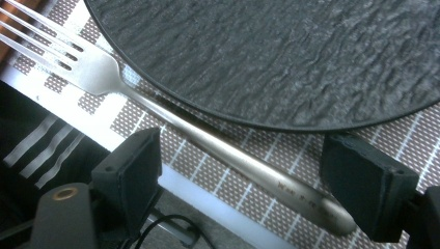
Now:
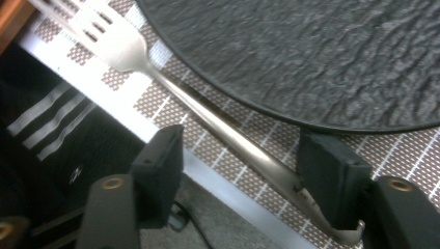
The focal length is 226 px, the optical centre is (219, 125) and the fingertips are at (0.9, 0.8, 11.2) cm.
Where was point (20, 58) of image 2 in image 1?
[3, 90]
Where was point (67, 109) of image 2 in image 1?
[62, 135]
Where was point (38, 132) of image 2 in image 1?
[35, 160]
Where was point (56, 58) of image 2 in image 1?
[34, 88]
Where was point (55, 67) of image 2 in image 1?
[34, 96]
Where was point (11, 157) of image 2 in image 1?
[9, 188]
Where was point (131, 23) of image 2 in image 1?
[100, 48]
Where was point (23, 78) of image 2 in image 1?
[13, 109]
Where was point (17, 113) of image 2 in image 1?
[11, 145]
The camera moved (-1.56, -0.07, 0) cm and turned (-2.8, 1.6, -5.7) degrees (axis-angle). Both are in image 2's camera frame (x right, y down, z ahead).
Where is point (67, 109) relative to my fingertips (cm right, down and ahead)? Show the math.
Same point in image 1: (62, 135)
Lens distortion: small, but the shift is too small to rely on once the turn is undone
Depth by eye ≈ 23.0 cm
Right of the camera = (x − centre x) × depth / focal length = (67 − 219) × 23.0 / 226 = -15.5 cm
Down from the camera = (y − centre y) × depth / focal length = (109 − 125) × 23.0 / 226 = -1.6 cm
Offset = (right, down, depth) − fingertips = (-15.5, -1.6, 23.0) − (0.9, 0.8, 11.2) = (-16.4, -2.4, 11.8) cm
Between the fingers? no
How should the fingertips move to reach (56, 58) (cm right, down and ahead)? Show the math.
Same point in image 1: (34, 88)
Lens distortion: small
Without the rotation = (34, 88) rotated by (2.8, -1.6, 5.7) degrees = (26, 56)
Shift in x = 26 − 56 = -30 px
Pixels from centre = 26 − 219 = -193 px
Depth = (focal length × move right − pixels from centre × move ahead) / shift = (226 × (-1.56) − (-193) × 0) / (-30) = (-352.56 − 0) / (-30) = -352.56 / (-30) = 11.8 cm
Right of the camera = (x − centre x) × depth / focal length = (56 − 219) × 11.8 / 226 = -8.5 cm
Down from the camera = (y − centre y) × depth / focal length = (58 − 125) × 11.8 / 226 = -3.5 cm
Offset = (right, down, depth) − fingertips = (-8.5, -3.5, 11.8) − (0.9, 0.8, 11.2) = (-9.4, -4.3, 0.6) cm
Between the fingers? no
